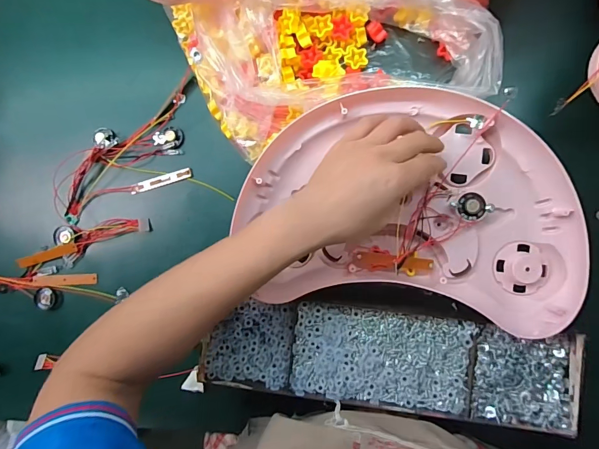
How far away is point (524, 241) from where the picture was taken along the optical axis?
385mm

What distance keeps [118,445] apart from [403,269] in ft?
0.975

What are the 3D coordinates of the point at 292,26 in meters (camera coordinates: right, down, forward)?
(-0.007, -0.219, 0.414)

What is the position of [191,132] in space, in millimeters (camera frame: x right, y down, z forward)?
(-133, -113, 463)

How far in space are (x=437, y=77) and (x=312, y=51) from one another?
147 mm

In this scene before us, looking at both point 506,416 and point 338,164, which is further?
point 506,416

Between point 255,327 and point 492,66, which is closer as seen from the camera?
point 492,66

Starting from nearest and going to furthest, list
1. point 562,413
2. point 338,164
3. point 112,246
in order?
point 338,164, point 562,413, point 112,246

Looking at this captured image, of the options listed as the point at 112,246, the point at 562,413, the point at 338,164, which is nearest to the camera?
the point at 338,164

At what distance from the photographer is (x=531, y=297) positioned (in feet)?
1.239

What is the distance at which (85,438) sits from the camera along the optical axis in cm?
24.5

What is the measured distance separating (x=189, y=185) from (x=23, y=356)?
11.87 inches

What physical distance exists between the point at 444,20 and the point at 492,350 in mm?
338

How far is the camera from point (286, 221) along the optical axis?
1.010 feet

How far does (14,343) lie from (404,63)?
58.2 centimetres

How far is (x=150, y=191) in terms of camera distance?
0.468 meters

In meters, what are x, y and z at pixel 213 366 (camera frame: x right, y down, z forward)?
(-0.094, 0.156, 0.413)

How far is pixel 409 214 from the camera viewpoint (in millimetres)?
386

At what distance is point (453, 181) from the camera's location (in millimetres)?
392

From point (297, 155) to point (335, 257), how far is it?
11.7 cm

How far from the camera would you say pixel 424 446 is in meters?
0.296

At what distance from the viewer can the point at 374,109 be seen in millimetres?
394
